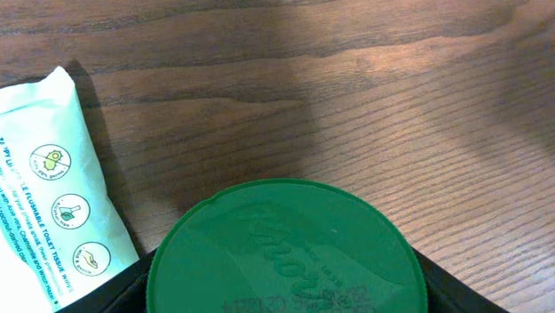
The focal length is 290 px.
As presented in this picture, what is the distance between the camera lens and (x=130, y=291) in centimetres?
6.6

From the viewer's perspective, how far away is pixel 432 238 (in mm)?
159

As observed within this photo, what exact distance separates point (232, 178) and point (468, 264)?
0.144m

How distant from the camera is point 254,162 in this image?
0.137m

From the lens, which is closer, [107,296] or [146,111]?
[107,296]

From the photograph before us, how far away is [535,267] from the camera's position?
174 millimetres

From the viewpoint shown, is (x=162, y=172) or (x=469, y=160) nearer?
(x=162, y=172)

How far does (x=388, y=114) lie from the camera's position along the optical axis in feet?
0.497

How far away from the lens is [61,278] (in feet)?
0.336

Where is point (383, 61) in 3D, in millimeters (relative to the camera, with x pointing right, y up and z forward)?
(55, 50, 150)

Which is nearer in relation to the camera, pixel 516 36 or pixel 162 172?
pixel 162 172

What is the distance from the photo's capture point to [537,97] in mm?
172

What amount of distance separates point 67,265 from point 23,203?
26 millimetres

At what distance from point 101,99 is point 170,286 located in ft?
0.310

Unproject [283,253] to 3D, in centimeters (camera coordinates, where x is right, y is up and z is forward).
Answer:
(0.1, -2.3, 6.8)

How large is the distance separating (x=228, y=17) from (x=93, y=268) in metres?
0.118

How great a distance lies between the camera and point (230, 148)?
135 mm
